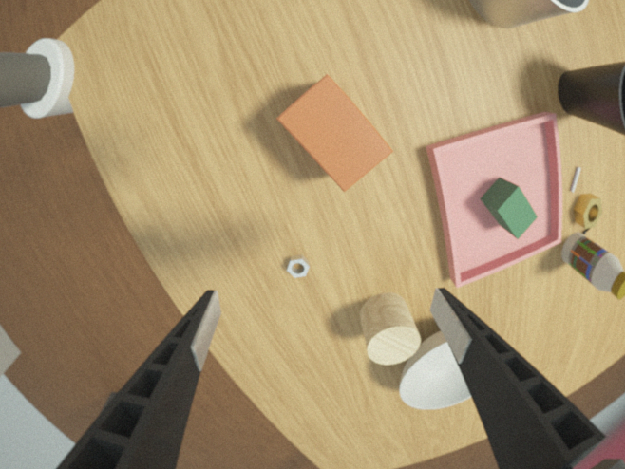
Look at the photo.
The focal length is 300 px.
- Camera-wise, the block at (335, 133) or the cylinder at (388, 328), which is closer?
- The block
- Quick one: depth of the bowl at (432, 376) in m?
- ~0.366 meters
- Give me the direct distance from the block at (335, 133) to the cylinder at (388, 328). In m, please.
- ~0.181 meters
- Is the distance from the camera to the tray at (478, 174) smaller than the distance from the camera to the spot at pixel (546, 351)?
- Yes
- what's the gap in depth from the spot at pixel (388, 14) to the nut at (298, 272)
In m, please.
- ~0.094 meters
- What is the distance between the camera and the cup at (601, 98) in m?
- ~0.158 meters
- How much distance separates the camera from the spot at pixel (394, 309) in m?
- ~0.290 meters
